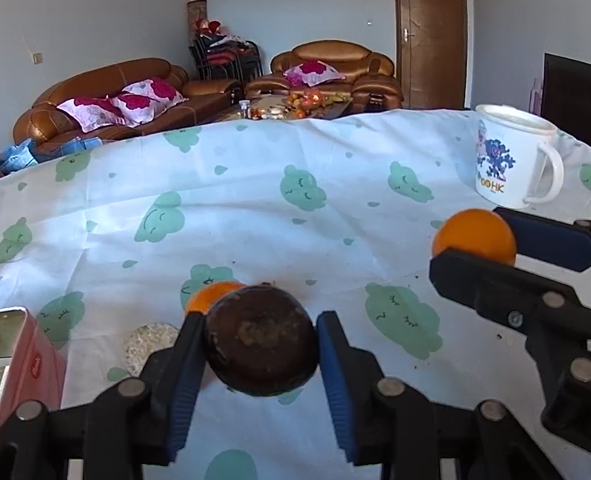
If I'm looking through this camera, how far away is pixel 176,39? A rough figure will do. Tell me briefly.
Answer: The z-distance from the camera to pixel 176,39 is 357 centimeters.
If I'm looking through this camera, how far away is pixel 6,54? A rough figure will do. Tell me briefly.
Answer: The z-distance from the camera to pixel 6,54 is 162 centimeters.
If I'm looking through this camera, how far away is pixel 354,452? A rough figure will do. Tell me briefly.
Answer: The z-distance from the camera to pixel 354,452 is 7 centimeters.
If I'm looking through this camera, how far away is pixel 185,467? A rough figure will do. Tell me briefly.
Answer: The z-distance from the camera to pixel 185,467 is 13 centimeters.
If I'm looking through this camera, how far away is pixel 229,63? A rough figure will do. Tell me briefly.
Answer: The z-distance from the camera to pixel 229,63 is 352 centimeters.
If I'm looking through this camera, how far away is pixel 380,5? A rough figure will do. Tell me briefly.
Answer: The z-distance from the camera to pixel 380,5 is 334 centimeters.
